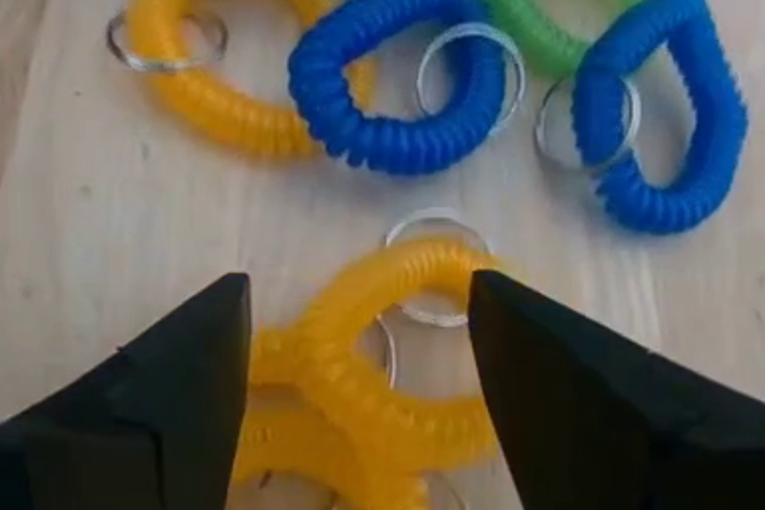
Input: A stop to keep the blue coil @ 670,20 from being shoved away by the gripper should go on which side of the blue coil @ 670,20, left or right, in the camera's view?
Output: right
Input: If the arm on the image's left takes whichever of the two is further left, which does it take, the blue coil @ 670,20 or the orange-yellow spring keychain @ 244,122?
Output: the orange-yellow spring keychain
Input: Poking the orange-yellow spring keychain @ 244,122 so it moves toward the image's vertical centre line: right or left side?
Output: left
